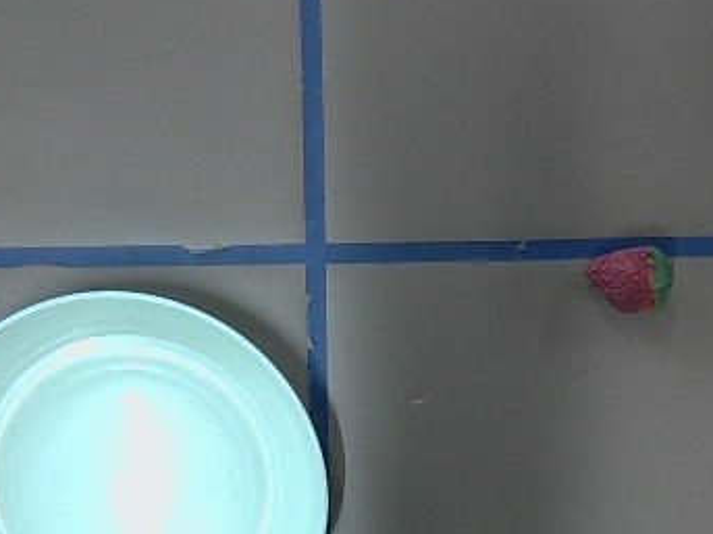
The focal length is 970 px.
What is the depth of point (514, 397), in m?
0.483
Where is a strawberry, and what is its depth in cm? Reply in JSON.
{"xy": [632, 277], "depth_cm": 44.0}
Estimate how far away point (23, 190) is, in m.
0.460
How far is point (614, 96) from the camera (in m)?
0.457
